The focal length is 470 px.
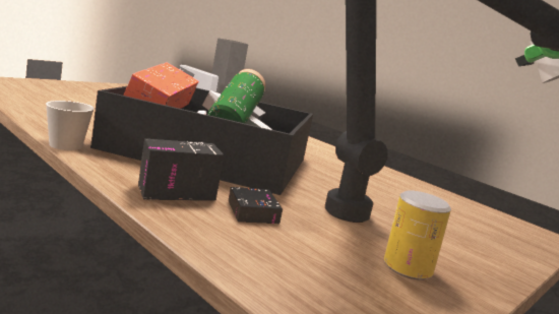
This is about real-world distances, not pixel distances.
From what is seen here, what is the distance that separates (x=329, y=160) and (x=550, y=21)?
628 mm

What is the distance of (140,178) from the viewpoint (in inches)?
31.79

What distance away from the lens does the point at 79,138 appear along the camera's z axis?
0.937m

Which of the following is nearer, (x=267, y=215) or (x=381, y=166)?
(x=267, y=215)

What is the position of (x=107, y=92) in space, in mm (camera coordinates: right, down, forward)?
(-340, -127, 935)

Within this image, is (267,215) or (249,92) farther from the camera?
(249,92)

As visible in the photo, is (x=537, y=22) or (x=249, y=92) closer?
(x=537, y=22)

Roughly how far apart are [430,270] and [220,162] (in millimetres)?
372

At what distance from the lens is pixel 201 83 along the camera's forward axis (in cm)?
237.9

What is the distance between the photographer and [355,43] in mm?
755

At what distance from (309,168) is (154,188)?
45.0 cm

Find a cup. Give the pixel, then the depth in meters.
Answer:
(67, 124), 0.907 meters

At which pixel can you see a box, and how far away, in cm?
(180,171), 78.0 cm

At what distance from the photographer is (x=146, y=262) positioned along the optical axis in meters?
2.256

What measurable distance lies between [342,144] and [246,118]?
0.215 m

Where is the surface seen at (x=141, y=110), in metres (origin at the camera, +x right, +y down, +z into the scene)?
(-0.270, -0.092, 0.928)

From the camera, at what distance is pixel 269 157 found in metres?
0.897

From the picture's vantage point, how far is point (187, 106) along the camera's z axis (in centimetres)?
121.9

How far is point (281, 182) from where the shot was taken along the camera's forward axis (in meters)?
0.904

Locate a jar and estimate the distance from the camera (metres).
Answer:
(240,97), 0.951 metres
